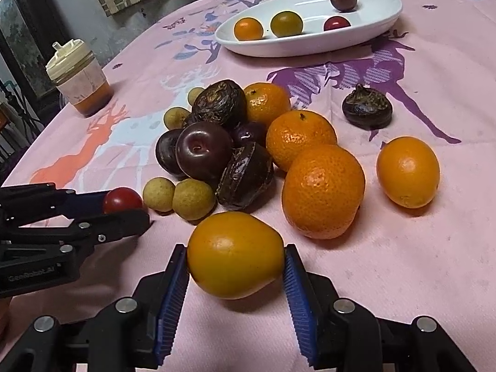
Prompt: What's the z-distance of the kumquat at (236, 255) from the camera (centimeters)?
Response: 10.4 cm

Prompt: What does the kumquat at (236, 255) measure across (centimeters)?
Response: 3.9 cm

